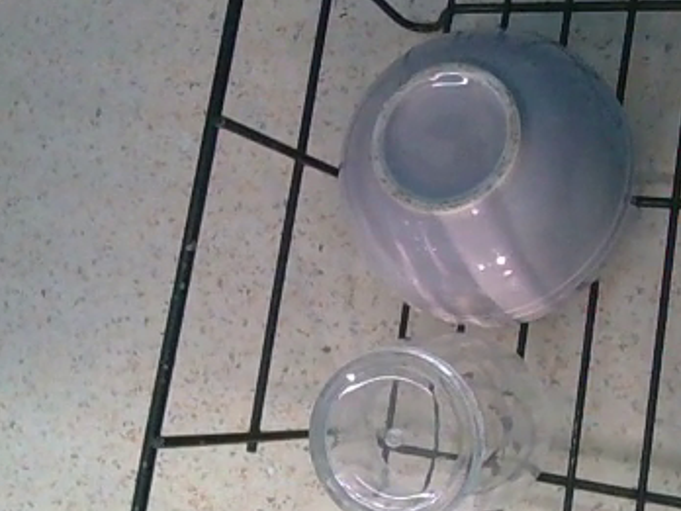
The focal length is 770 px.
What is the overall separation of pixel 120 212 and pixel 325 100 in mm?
129

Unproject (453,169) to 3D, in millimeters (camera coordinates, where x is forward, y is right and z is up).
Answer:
(250, 37, 28)

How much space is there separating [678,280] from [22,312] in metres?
0.342

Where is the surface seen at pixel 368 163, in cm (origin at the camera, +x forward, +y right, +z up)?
(26.7, 1.0, 3.2)

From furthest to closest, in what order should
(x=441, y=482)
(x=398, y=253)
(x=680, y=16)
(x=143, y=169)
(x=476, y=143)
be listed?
1. (x=143, y=169)
2. (x=680, y=16)
3. (x=398, y=253)
4. (x=476, y=143)
5. (x=441, y=482)

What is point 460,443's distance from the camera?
22.5cm

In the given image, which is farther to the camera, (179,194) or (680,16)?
(179,194)

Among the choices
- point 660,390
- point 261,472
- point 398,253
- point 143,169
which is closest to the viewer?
point 398,253

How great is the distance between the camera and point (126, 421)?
15.52 inches

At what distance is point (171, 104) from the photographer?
418 mm

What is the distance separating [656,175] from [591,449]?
115 millimetres

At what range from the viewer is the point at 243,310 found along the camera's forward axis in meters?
0.378

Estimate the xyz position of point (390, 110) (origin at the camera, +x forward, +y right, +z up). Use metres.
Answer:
(0.262, 0.017, 0.049)

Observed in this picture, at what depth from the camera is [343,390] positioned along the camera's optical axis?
0.784 ft

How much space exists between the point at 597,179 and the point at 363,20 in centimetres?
17.0

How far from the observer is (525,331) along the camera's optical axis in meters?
0.318

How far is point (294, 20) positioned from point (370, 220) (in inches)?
6.56

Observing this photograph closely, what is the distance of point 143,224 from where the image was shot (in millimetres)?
412

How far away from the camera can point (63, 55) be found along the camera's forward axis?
0.456m

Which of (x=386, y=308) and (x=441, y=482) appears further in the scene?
(x=386, y=308)

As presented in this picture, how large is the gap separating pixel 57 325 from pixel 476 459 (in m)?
0.280

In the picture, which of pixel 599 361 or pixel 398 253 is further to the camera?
pixel 599 361

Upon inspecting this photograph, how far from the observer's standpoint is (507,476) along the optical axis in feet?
0.824
